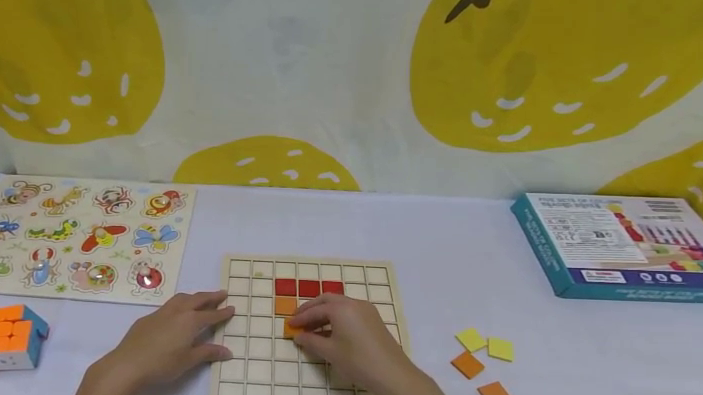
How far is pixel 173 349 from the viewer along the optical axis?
0.420m

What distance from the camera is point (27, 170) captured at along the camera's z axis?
2.080 feet

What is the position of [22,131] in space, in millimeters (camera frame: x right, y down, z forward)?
(-452, -106, 571)

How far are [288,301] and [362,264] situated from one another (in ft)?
0.381

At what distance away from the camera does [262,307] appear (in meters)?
0.554

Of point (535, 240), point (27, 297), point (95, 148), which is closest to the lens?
point (27, 297)

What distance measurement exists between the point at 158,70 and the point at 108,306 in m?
0.324

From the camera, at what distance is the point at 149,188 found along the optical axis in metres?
0.655

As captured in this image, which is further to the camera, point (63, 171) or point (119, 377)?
point (63, 171)

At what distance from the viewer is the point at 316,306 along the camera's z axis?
0.489m

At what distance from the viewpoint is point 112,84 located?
1.750ft

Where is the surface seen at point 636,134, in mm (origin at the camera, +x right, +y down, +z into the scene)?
(342, -86, 693)

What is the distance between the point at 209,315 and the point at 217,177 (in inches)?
10.30

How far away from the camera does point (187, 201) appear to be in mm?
653

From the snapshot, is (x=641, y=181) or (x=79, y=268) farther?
(x=641, y=181)

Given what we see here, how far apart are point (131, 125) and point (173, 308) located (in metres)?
0.290

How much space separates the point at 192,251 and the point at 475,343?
0.360 m

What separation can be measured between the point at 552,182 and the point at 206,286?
51.2 cm

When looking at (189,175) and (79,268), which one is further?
(189,175)

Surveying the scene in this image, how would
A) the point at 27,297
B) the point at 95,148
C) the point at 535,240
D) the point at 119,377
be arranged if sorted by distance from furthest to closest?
the point at 535,240
the point at 95,148
the point at 27,297
the point at 119,377

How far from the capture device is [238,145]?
0.634m

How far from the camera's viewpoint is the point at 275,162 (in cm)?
66.5

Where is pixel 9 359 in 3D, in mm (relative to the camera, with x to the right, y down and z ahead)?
(-351, 188, 416)
